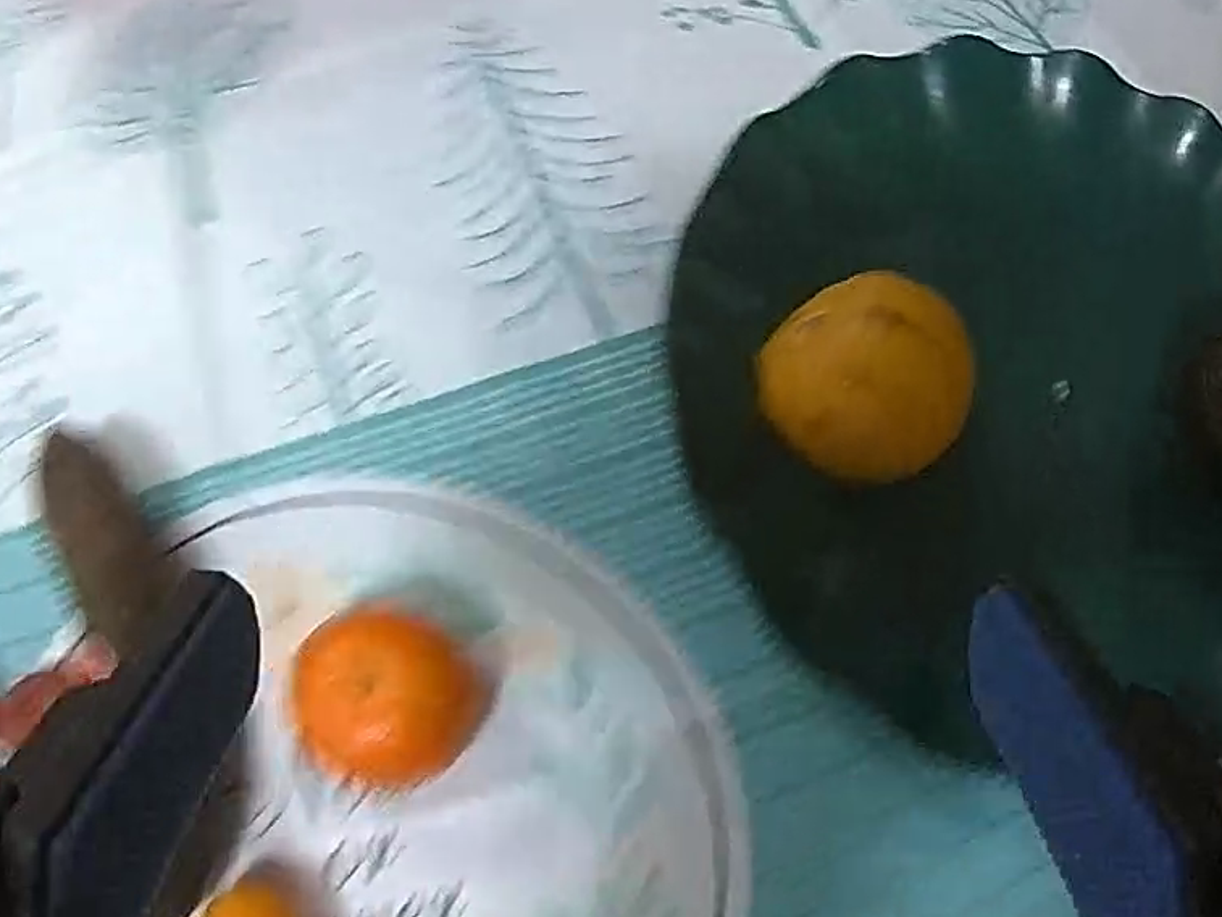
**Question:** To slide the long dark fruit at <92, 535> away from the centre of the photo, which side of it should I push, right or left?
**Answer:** right

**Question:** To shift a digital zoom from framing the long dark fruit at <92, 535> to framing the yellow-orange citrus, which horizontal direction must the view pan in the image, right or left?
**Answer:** right

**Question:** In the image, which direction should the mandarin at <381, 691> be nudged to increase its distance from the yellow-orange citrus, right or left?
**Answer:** left

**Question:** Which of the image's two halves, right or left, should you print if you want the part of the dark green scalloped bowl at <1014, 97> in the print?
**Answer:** right

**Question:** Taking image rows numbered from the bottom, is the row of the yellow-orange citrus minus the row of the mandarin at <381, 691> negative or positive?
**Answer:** positive

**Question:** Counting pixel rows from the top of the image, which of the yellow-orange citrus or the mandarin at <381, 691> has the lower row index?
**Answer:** the yellow-orange citrus

